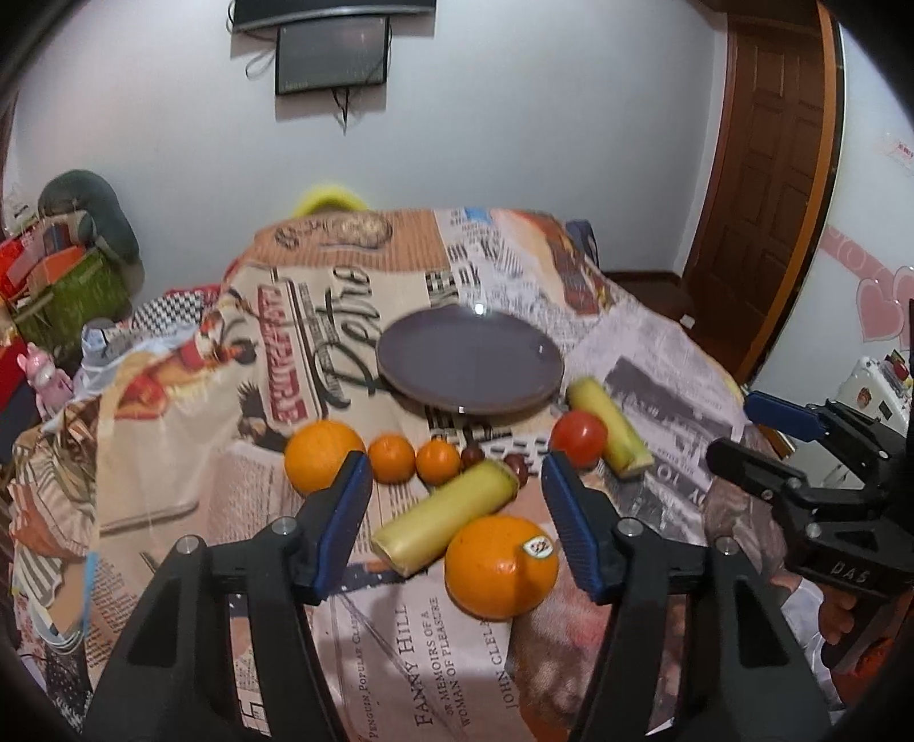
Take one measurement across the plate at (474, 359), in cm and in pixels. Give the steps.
Physical size ≈ 19.1 cm
Edges: (377, 359), (562, 359)
Apparent size = 562 - 377 = 185 px
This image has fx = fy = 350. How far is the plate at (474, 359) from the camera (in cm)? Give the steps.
Depth = focal length * physical size / apparent size = 350 * 19.1 / 185 = 36.1 cm
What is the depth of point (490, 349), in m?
0.389
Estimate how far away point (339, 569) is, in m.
0.076
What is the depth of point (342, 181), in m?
1.159
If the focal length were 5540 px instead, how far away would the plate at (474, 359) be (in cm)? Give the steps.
Depth = focal length * physical size / apparent size = 5540 * 19.1 / 185 = 572.0 cm
